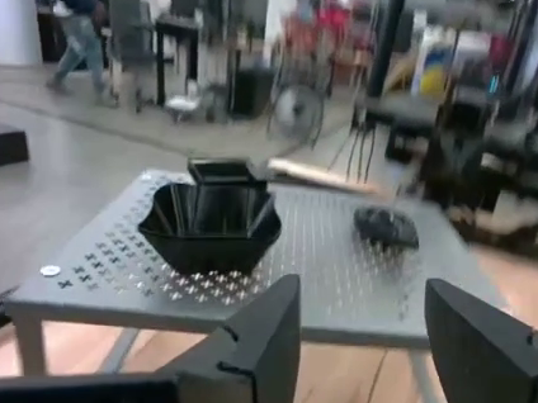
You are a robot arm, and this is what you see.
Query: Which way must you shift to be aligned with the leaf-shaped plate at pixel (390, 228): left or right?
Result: I'm going with right.
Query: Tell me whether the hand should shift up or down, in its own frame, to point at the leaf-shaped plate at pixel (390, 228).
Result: Move the gripper down.
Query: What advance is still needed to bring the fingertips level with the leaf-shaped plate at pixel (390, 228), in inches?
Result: I'd say 10.5 in.
